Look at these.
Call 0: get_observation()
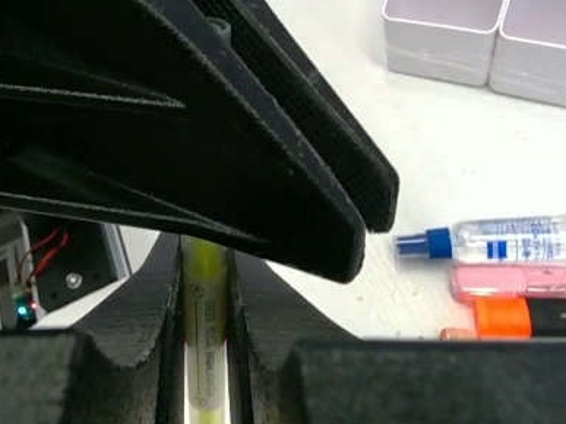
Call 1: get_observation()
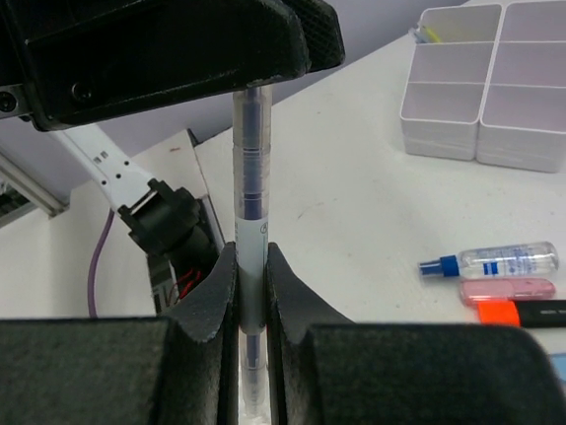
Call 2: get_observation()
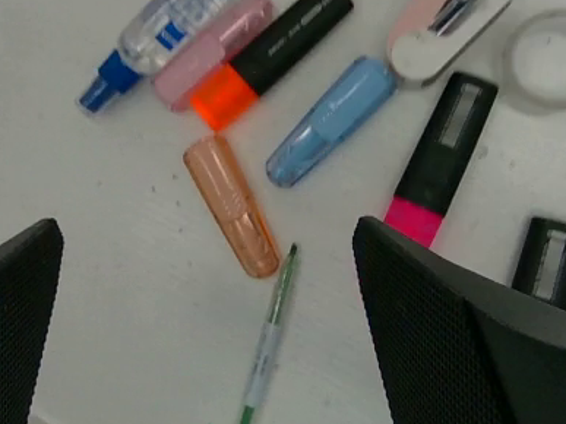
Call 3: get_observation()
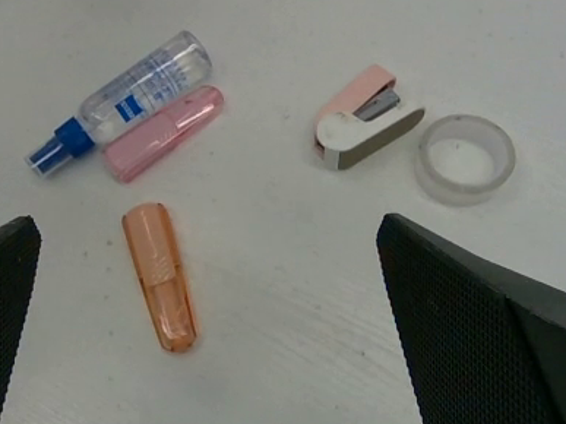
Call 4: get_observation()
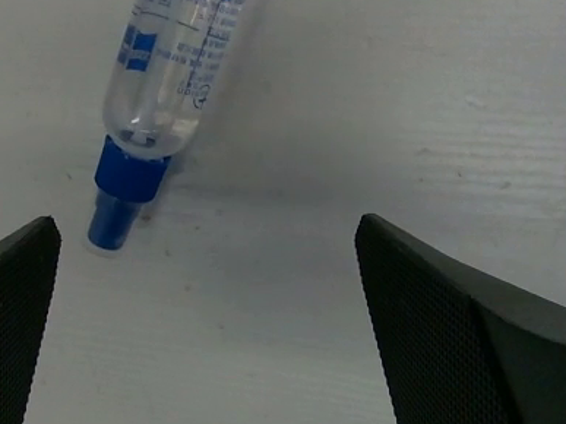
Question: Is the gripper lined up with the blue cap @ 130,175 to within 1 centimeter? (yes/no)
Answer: No.

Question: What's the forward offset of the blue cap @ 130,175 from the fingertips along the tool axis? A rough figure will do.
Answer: 3 centimeters.

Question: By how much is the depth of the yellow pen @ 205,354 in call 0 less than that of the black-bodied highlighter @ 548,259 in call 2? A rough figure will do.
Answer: 15 centimeters.

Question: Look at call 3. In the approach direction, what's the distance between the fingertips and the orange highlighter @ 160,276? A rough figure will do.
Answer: 7 centimeters.

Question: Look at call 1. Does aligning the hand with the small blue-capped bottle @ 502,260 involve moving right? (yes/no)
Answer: Yes.

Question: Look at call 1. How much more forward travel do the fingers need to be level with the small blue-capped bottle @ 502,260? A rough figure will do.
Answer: 12 centimeters.

